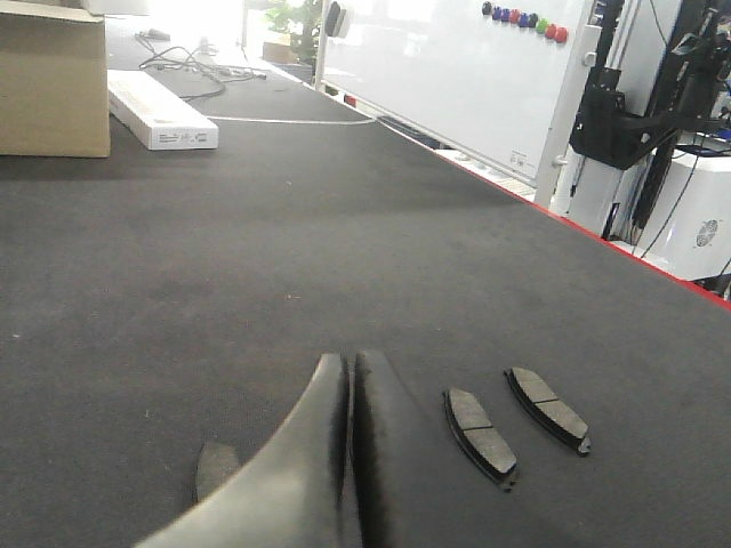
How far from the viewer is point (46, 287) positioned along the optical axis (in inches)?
24.38

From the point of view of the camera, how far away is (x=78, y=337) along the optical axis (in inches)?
21.48

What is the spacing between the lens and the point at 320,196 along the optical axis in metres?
1.01

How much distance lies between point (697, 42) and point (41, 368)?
4.570ft

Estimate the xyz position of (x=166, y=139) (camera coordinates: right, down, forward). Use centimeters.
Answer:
(-36.5, -21.7, 111.4)

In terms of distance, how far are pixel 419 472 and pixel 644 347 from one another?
702 millimetres

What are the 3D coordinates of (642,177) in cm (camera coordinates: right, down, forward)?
(85.3, -21.2, 166.1)

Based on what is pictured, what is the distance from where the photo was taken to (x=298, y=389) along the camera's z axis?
0.52 metres

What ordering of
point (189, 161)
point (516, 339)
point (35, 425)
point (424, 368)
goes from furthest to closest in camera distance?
1. point (189, 161)
2. point (516, 339)
3. point (424, 368)
4. point (35, 425)

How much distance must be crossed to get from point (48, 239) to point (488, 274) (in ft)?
1.93

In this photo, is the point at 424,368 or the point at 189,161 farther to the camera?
the point at 189,161

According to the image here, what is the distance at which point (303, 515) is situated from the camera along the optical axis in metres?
0.07

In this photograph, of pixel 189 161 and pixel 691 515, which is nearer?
pixel 691 515

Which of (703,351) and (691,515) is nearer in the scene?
(691,515)

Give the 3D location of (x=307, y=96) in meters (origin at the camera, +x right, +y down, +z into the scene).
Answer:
(-0.145, -0.511, 1.874)

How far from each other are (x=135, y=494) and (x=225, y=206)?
22.11 inches

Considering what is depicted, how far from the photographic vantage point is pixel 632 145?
1546 millimetres

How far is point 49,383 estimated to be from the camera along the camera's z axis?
485 mm

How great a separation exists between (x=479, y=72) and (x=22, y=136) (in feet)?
3.15

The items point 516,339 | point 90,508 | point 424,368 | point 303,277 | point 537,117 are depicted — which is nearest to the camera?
point 90,508

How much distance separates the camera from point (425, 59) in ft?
4.98

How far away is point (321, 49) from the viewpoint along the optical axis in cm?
208.3

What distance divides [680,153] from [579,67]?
27.64 inches
